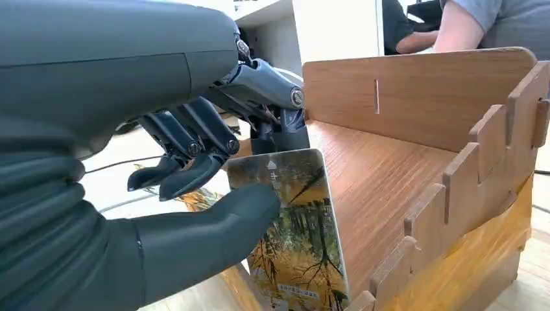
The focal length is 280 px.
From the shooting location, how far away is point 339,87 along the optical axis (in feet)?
0.835

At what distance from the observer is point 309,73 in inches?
10.99

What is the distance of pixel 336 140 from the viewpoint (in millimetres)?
260

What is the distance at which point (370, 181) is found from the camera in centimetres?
20.1

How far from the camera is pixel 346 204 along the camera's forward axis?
0.631 feet

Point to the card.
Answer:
[299, 240]

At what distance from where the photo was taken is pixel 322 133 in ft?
0.919

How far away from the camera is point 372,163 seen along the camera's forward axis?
0.215m

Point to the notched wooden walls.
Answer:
[467,195]

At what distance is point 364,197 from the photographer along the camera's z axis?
0.191 metres
